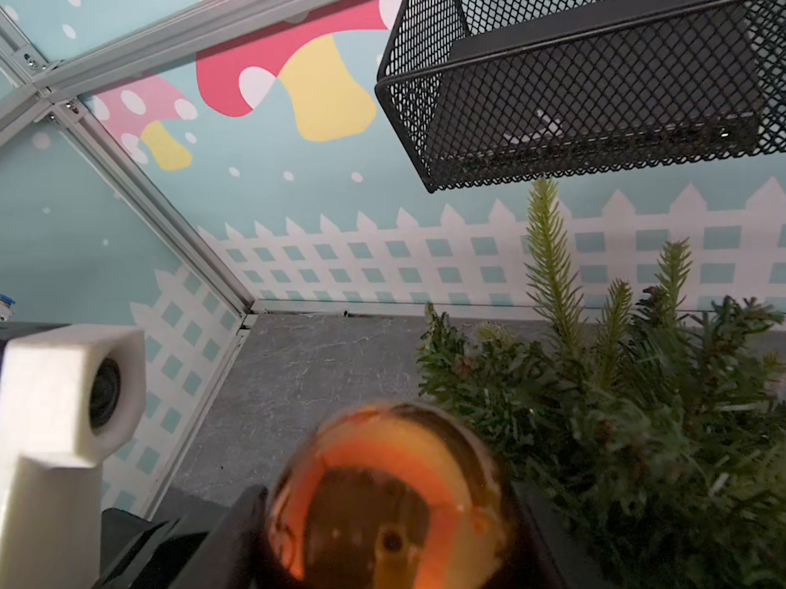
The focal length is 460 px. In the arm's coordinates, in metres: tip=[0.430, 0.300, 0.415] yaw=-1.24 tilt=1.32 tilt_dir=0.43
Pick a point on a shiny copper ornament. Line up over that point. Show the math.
Shiny copper ornament: pixel (389, 553)
Where the gripper would land: (419, 527)
Error right in the picture ≈ 0.003 m
Error up in the picture ≈ -0.012 m
Picture right, in the arm's axes = (cos(yaw), sin(yaw)) = (cos(-1.24), sin(-1.24)) = (0.325, -0.946)
Picture up, in the arm's axes = (-sin(yaw), cos(yaw)) = (0.946, 0.325)
Move = error right × picture right + error up × picture up = 0.003 × (0.325, -0.946) + (-0.012) × (0.946, 0.325) = (-0.010, -0.007) m
New position = tip + move = (0.430, 0.300) + (-0.010, -0.007) = (0.420, 0.293) m
Length of the move = √((-0.010)² + (-0.007)²) = 0.012 m
Lined up before moving (within 0.02 m)? 0.012 < 0.02, so yes
